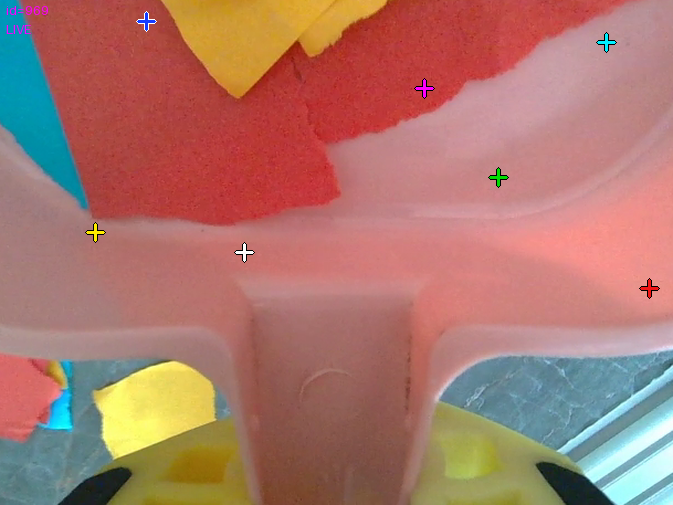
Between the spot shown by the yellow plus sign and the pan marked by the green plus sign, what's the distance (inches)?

2.8 inches

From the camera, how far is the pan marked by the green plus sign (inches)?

3.0 inches

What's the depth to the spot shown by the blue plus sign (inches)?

2.6 inches

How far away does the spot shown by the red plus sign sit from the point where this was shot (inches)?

2.4 inches

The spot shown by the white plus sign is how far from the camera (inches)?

2.7 inches

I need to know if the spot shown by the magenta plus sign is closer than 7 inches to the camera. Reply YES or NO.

YES

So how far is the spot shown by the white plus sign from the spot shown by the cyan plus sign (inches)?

2.7 inches

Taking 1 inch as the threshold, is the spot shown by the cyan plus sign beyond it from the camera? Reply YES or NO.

YES

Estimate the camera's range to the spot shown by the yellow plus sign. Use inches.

2.8 inches

